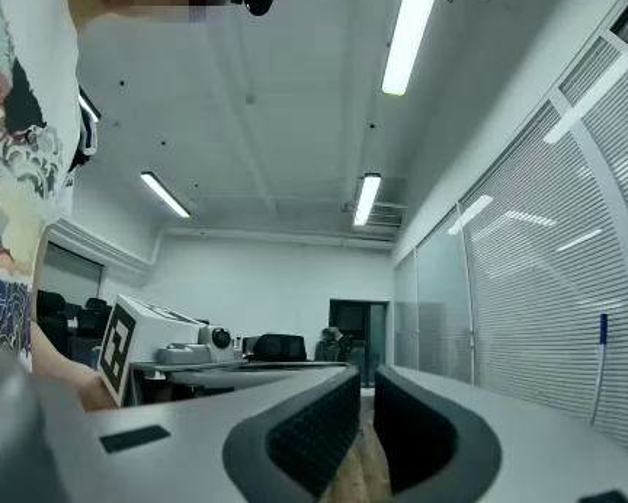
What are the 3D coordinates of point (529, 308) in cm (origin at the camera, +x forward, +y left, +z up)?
(85.2, -121.5, -33.2)

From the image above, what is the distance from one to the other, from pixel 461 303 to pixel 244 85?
10.647 ft

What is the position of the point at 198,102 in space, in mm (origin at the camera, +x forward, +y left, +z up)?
(2439, 1523, 1838)

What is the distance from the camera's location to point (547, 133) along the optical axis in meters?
0.720

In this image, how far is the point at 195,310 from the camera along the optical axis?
427.7cm

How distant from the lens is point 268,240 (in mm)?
4645

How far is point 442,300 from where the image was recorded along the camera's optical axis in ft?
6.517

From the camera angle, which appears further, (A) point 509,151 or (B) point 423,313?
(B) point 423,313

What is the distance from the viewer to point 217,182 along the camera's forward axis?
12.902 ft

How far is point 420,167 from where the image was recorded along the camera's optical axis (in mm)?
2842

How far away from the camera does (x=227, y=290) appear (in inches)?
172.38

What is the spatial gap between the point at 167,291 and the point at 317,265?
322.5 centimetres

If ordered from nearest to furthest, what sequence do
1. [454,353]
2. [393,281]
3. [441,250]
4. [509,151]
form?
[509,151] < [454,353] < [441,250] < [393,281]

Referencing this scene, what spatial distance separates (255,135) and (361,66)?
1692 mm

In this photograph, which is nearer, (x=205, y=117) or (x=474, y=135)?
(x=474, y=135)

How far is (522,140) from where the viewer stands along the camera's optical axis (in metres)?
0.931

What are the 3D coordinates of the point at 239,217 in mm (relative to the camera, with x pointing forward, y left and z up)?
(4710, 1599, 721)

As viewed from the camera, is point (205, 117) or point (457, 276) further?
point (205, 117)

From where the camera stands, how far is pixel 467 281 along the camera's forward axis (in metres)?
1.551

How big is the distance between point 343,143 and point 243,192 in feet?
7.142

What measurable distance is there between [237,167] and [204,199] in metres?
1.344

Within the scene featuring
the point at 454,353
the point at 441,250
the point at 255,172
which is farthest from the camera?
the point at 255,172

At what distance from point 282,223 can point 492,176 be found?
3891mm
